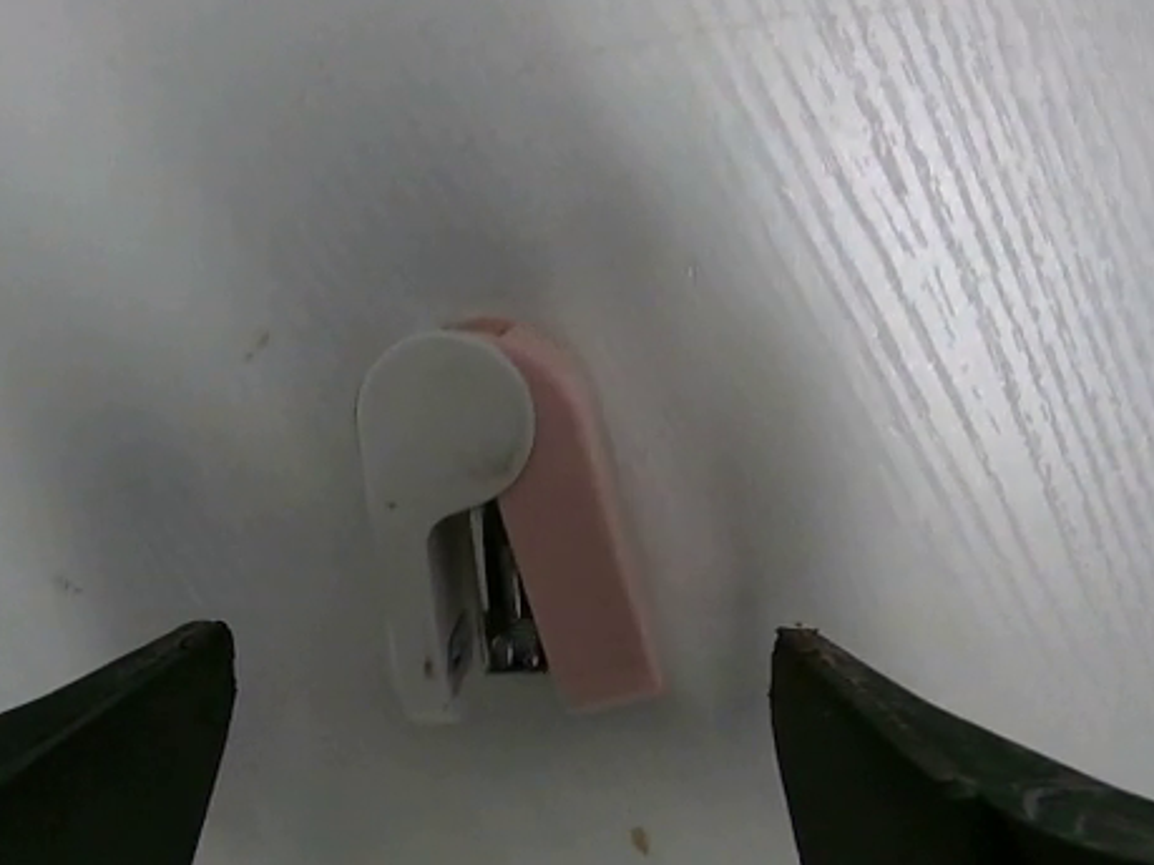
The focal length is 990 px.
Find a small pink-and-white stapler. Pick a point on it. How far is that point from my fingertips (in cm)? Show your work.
Where the fingertips would meet: at (496, 649), depth ~ 14.9 cm
Small pink-and-white stapler: at (496, 524), depth ~ 15.3 cm
Forward = object depth - fingertip depth = 15.3 - 14.9 = 0.4 cm
Right of the fingertips ~ 0.0 cm
Down from the fingertips ~ -1.9 cm
Distance = sqrt(forward**2 + right**2 + down**2) = sqrt(0.4**2 + 0.0**2 + (-1.9)**2) = 1.9 cm
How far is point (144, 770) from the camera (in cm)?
11.7
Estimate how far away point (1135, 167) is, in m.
0.14
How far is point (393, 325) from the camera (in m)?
0.17
